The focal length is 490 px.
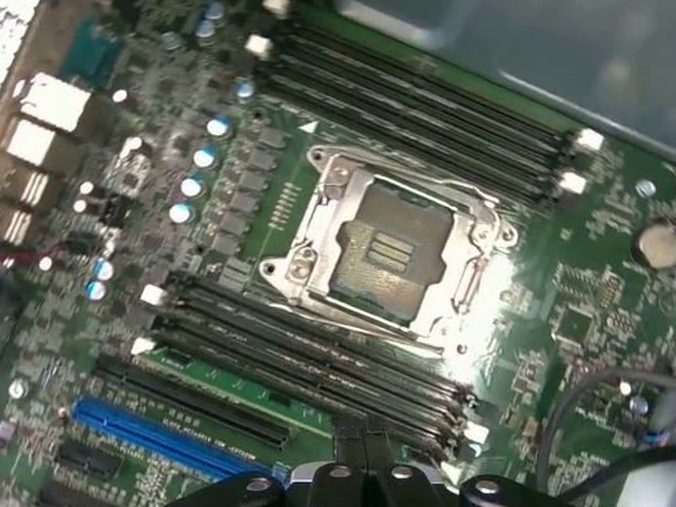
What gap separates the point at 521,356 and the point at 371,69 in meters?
0.149

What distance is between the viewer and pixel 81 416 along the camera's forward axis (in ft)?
0.687

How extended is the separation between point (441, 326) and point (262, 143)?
0.374 feet

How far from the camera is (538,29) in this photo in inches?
7.15

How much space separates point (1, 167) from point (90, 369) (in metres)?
0.094

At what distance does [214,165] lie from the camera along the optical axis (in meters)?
0.220

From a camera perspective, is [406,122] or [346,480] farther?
[406,122]

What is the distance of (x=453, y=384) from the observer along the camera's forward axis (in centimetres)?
22.3

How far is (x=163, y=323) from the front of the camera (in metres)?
0.206

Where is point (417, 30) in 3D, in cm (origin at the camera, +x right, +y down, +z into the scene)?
(3.6, -10.1, 22.1)

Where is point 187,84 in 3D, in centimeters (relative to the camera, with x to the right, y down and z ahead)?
(-6.9, -7.7, 22.3)

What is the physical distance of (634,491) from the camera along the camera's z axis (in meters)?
0.243

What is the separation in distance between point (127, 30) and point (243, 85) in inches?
2.41

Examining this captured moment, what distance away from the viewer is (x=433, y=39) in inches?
8.71

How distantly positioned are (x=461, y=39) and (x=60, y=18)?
0.545 ft

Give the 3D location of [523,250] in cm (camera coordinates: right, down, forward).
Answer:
(8.6, -0.1, 22.7)

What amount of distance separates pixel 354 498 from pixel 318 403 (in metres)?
0.129

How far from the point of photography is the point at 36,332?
21.9 cm

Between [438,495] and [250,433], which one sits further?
[250,433]

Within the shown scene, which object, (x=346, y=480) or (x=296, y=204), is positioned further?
(x=296, y=204)

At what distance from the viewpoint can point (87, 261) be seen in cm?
22.0
